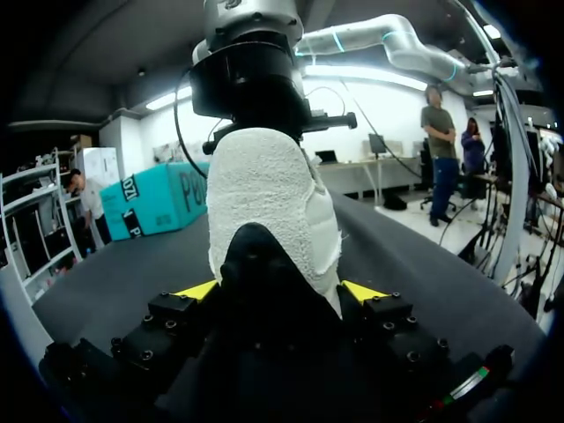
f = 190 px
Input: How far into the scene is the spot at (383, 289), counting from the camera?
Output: 12.4 cm.
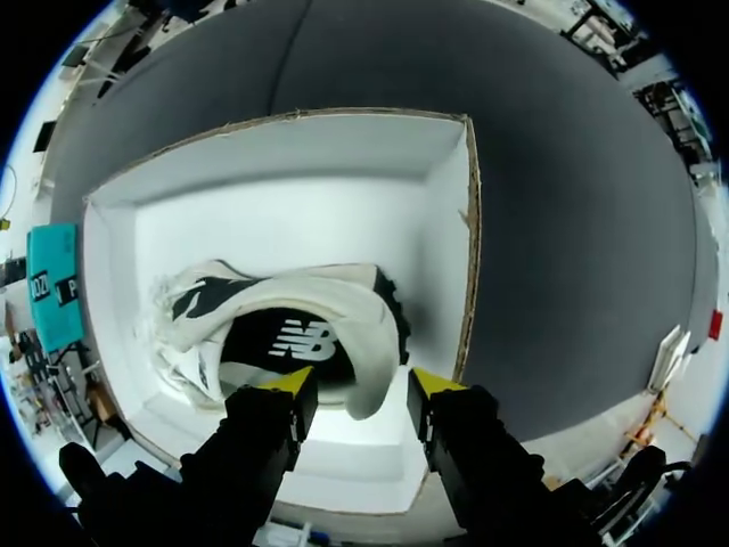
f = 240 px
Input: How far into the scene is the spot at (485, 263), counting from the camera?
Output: 20.0 cm.
